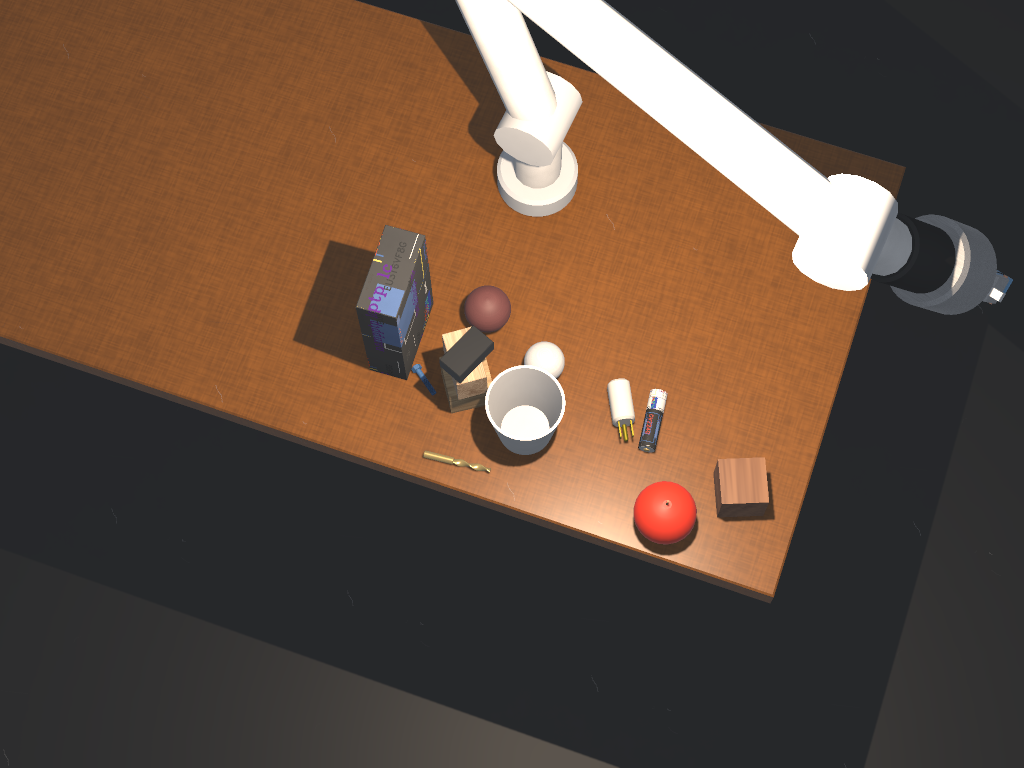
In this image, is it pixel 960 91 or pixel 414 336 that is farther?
pixel 960 91

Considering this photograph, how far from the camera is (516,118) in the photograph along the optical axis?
1774 millimetres

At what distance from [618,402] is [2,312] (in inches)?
26.34

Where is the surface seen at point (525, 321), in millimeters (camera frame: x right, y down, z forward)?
(14, -67, 1884)

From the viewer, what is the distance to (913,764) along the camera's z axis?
2483mm

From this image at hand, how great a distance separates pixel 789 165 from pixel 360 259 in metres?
0.60

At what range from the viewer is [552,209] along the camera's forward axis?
1.91m

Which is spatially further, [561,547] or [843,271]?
[561,547]

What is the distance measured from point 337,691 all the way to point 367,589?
0.507ft

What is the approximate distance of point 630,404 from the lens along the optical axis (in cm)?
182.1

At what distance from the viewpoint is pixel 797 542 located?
2598 mm

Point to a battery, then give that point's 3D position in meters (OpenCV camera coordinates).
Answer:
(652, 420), at (0.146, 0.038, 1.824)

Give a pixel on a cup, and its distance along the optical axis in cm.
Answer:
(525,408), 184.5 cm

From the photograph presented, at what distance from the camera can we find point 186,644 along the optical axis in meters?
2.55

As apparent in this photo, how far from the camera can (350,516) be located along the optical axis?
8.583 ft

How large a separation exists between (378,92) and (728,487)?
60.8 cm

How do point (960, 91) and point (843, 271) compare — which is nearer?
point (843, 271)

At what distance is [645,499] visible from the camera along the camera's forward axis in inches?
69.28

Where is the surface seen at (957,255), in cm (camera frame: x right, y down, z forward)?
(39.6, -11.4, 156.6)
